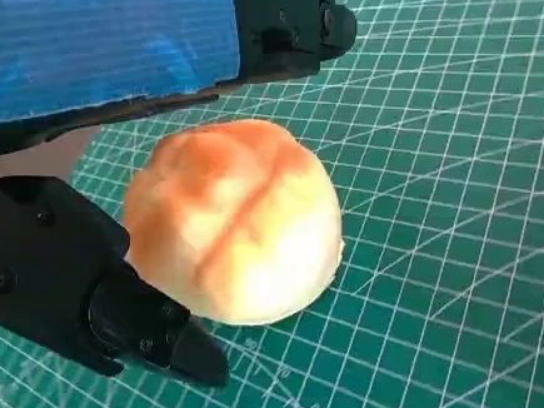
The camera is separated from the round bun @ (x=236, y=218) by fifteen centimetres.
In this image, the depth of point (x=432, y=234) is roughly seventeen centimetres.
The distance between the camera and point (x=368, y=306) comes out to sixteen centimetres.
The depth of point (x=443, y=84) minus the depth of point (x=518, y=383) comes out to six centimetres.
Looking through the camera, point (x=83, y=386) is about nineteen centimetres away.
Of point (x=479, y=242) and point (x=517, y=40), the more distant from the viewpoint is point (x=517, y=40).
